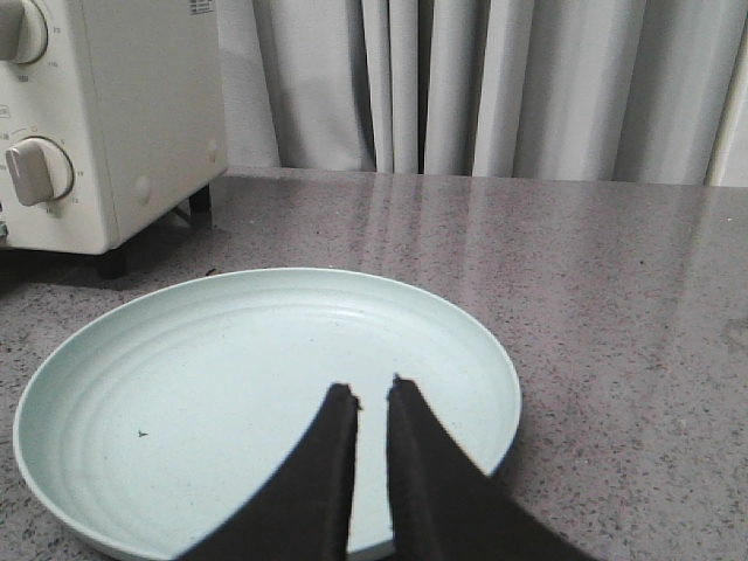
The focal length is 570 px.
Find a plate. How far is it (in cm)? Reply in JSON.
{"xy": [165, 411], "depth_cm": 25.2}
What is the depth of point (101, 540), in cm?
16.2
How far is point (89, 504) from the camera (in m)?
0.200
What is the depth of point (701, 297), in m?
0.380
